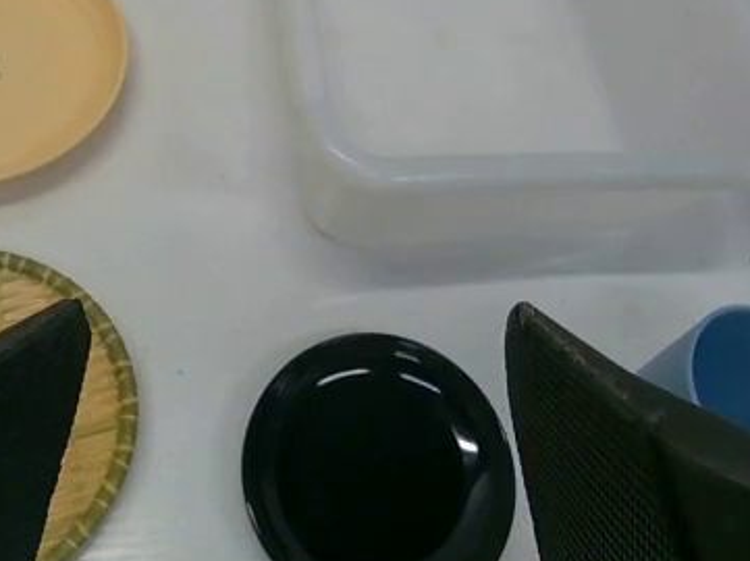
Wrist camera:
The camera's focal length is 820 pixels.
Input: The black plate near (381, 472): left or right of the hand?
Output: Right
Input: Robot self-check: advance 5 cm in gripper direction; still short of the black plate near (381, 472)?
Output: Yes
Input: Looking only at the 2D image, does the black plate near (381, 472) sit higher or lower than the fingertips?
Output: Lower
